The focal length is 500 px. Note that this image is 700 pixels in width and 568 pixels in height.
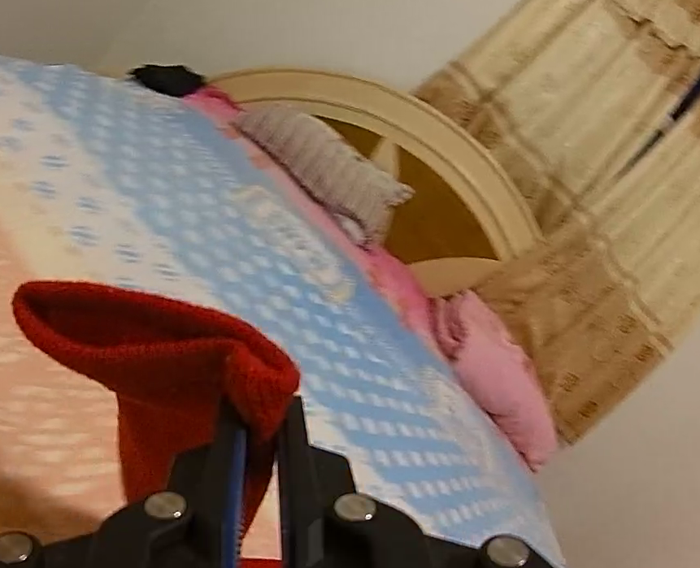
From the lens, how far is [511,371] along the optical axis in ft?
4.97

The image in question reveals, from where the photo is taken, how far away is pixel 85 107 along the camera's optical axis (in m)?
0.66

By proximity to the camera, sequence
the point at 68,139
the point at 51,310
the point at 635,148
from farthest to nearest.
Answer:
the point at 635,148, the point at 68,139, the point at 51,310

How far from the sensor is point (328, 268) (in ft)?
3.60

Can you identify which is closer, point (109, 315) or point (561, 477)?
point (109, 315)

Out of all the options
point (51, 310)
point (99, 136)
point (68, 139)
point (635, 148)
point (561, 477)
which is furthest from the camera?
point (561, 477)

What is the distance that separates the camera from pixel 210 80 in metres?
1.78

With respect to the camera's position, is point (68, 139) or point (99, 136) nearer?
point (68, 139)

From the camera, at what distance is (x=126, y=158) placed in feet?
2.15

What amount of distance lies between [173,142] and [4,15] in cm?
99.9

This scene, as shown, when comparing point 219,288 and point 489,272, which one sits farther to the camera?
point 489,272

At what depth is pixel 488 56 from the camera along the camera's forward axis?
1.70 m

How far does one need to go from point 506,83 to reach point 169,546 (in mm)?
1941

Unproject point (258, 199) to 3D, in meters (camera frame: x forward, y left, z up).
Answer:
(1.056, 0.197, 0.184)

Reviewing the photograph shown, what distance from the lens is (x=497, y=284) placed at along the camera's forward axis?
1.83 meters

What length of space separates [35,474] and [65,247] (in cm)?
24.0

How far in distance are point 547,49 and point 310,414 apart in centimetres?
172.7

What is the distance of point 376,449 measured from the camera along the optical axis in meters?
0.66

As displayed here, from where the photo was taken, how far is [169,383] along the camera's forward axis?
0.12 metres

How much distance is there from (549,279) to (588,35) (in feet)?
3.20

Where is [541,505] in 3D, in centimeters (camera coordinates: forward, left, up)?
(128.4, -58.7, -63.6)

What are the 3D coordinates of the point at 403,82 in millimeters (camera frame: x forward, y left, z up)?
(1783, -225, 760)
